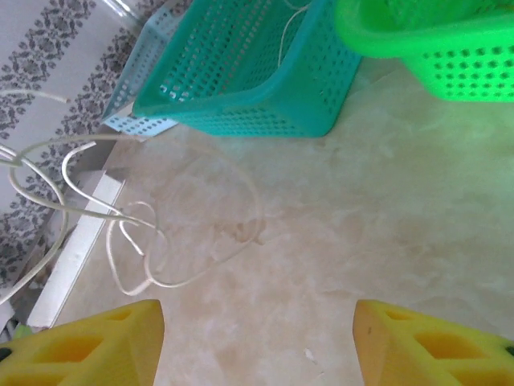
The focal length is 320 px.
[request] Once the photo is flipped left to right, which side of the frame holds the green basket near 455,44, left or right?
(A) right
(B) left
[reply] (B) left
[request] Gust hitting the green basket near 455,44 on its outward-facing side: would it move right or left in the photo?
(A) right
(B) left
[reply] (B) left
